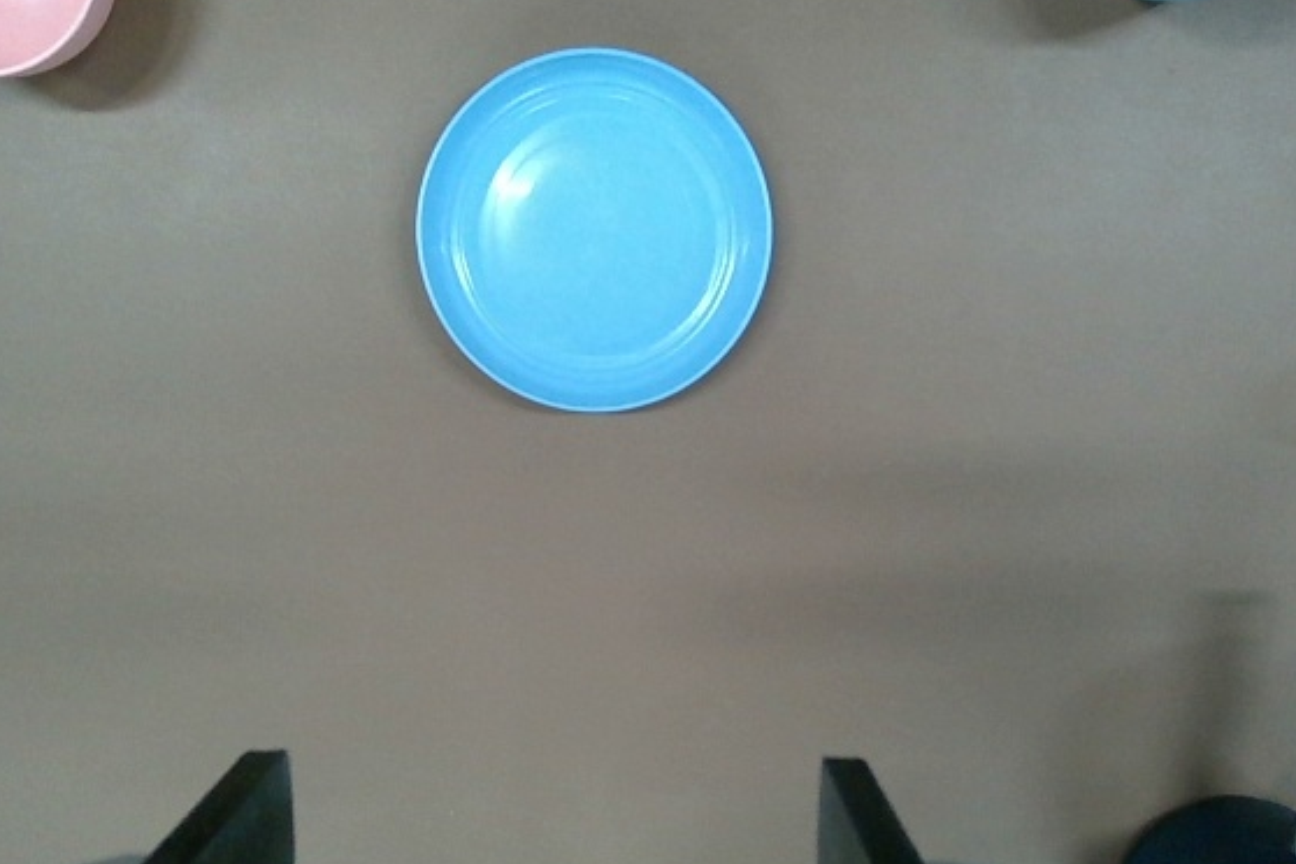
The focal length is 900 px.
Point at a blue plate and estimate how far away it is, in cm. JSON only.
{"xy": [595, 217], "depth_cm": 51.2}
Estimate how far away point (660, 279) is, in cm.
51.9
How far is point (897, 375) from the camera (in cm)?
54.1
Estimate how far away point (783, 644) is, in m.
0.572
